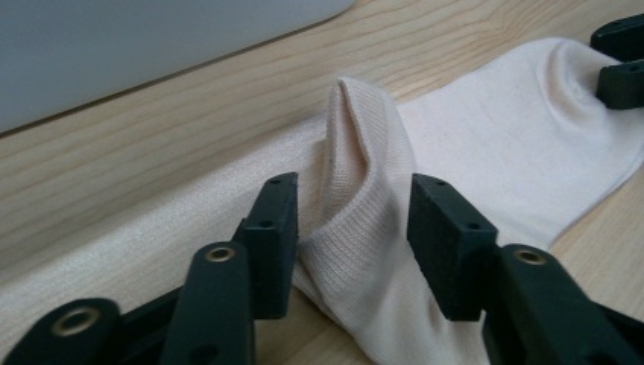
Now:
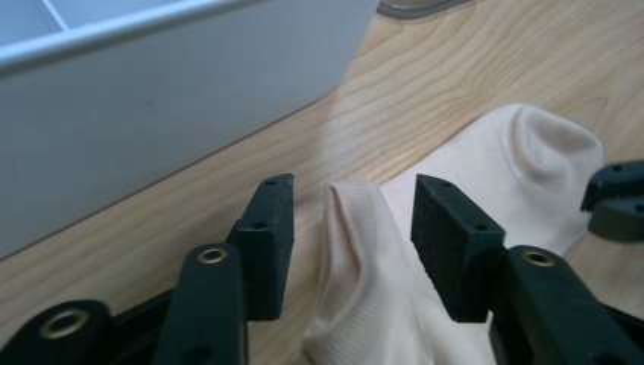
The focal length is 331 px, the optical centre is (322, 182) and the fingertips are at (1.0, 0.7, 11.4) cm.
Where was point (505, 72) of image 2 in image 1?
[541, 9]
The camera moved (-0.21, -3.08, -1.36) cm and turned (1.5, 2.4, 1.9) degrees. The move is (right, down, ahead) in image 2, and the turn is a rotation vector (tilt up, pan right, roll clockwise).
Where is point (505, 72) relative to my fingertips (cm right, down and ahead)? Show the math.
Same point in image 1: (541, 9)
Lens distortion: small
Without the rotation = (541, 9) rotated by (-1.5, -2.4, -1.9) degrees = (513, 17)
Parallax in y = 17 − 72 = -55 px
Pixels from centre = 17 − 182 = -165 px
Depth = (focal length × move down − pixels from centre × move ahead) ÷ parallax = (331 × (-3.08) − (-165) × (-1.36)) ÷ (-55) = (-1019.48 − 224.4) ÷ (-55) = -1243.88 ÷ (-55) = 22.6 cm
Right of the camera = (x − centre x) × depth ÷ focal length = (505 − 322) × 22.6 ÷ 331 = 12.5 cm
Down from the camera = (y − centre y) × depth ÷ focal length = (72 − 182) × 22.6 ÷ 331 = -7.5 cm
From the fingertips = (right, down, depth) − fingertips = (12.5, -7.5, 22.6) − (1.0, 0.7, 11.4) = (11.5, -8.2, 11.2) cm
Is that point where the fingertips would close? no
